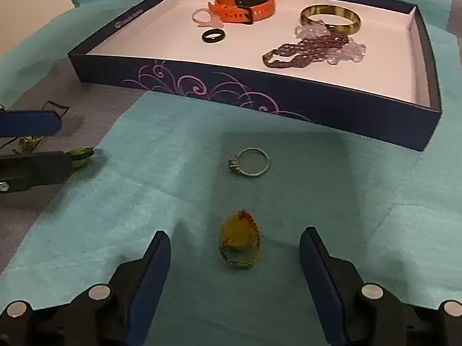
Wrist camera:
(1) Estimate the actual length of the yellow charm at (238, 240).
Solution: In the real world, the longest dimension of the yellow charm at (238, 240) is about 2.7 centimetres.
(2) Verify: width of the yellow charm at (238, 240) > 3.6 centimetres? Return a boolean.
Solution: false
(3) please estimate depth for the yellow charm at (238, 240)
Solution: The distance from the camera to the yellow charm at (238, 240) is 12.3 centimetres.
